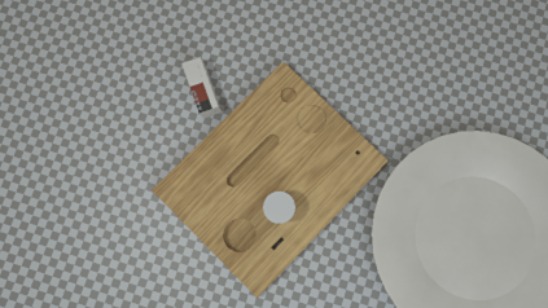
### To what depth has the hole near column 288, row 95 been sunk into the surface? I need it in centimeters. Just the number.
0.6

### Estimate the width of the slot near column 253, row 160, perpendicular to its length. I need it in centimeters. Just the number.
1.4

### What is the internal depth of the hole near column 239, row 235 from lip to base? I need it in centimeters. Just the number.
1.2

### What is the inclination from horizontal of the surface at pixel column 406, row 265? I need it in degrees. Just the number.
16

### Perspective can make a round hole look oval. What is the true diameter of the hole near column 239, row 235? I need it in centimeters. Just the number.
3.3

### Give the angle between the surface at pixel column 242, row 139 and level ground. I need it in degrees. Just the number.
0

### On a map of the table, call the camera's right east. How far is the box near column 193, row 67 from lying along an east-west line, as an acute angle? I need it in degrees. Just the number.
70

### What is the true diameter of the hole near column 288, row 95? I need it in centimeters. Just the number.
1.7

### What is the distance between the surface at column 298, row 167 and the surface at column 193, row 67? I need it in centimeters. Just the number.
14.7

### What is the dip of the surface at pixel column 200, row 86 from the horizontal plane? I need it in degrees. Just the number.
0

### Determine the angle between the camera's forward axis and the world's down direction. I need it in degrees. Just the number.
7

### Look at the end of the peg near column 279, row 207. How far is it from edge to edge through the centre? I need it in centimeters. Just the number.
3.0

